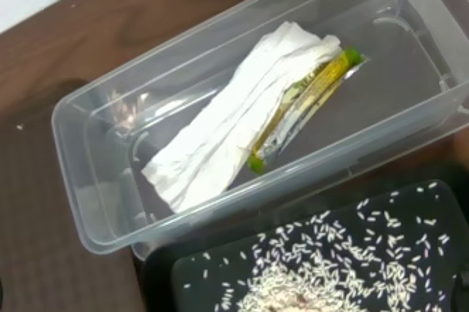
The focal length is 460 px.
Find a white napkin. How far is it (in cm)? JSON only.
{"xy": [191, 170], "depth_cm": 41.0}
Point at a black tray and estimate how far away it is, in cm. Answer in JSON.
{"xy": [452, 204], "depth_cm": 35.8}
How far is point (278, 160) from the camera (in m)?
0.398
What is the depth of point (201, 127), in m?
0.422
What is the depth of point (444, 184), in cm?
36.3
